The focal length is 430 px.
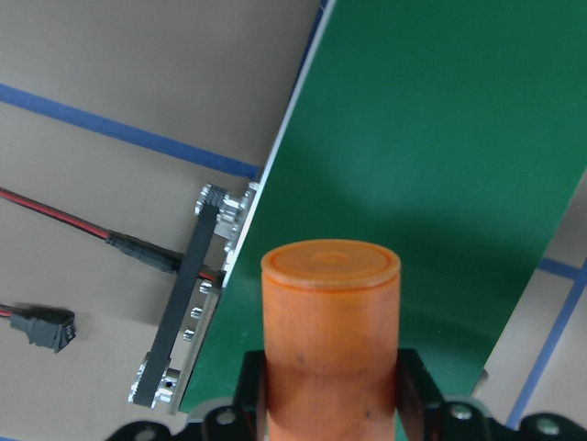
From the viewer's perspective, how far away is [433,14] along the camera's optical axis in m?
0.191

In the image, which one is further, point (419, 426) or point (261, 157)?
point (261, 157)

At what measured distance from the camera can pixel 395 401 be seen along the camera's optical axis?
0.153 m

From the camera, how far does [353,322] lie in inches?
4.85

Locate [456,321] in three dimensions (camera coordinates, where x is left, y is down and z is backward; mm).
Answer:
(-85, 52, -226)

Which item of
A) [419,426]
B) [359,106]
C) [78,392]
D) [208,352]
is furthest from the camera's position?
[78,392]

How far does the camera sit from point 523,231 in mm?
216

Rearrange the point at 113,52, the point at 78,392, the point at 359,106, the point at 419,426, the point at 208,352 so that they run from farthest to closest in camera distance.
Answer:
the point at 78,392 > the point at 113,52 > the point at 208,352 > the point at 359,106 > the point at 419,426

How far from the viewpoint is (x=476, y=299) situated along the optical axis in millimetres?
224

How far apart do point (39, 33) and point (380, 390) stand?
0.263m

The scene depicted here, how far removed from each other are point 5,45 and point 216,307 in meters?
0.196

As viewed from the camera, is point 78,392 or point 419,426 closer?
point 419,426

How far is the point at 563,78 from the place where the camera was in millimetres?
201

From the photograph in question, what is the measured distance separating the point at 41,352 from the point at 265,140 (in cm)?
21.0

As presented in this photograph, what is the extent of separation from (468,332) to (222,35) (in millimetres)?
219

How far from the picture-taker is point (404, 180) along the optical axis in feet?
0.680

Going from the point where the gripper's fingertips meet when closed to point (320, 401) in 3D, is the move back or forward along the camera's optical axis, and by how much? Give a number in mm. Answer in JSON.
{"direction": "back", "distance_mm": 32}

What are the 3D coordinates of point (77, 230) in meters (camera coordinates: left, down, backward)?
(0.140, 0.005, -0.272)

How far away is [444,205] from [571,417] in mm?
253

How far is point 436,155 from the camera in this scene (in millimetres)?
205

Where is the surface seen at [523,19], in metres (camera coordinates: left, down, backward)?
(-0.104, -0.093, -0.194)

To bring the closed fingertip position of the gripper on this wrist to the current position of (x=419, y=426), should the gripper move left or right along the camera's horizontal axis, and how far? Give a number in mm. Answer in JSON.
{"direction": "right", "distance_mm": 24}

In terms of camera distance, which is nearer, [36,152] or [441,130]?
[441,130]

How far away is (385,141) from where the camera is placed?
0.665ft

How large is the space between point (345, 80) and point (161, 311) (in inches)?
7.65

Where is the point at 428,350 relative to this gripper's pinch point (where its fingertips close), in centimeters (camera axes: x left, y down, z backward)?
(-5.9, 1.2, -6.9)

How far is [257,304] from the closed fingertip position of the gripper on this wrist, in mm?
68
